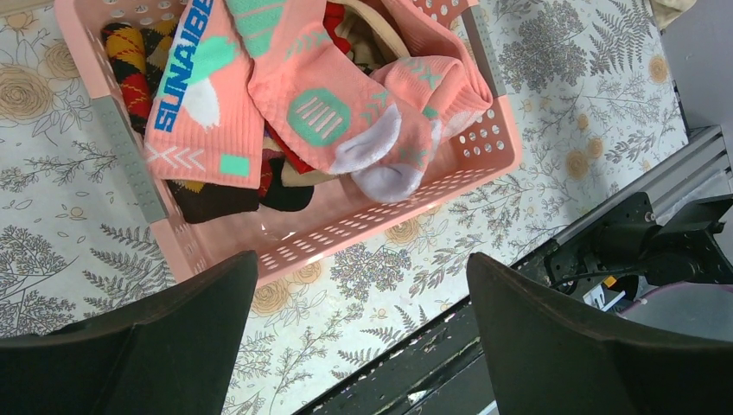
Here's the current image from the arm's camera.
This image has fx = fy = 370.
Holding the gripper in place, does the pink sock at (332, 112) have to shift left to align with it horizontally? No
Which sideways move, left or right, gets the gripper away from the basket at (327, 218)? Right
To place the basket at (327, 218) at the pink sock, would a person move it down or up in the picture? Up
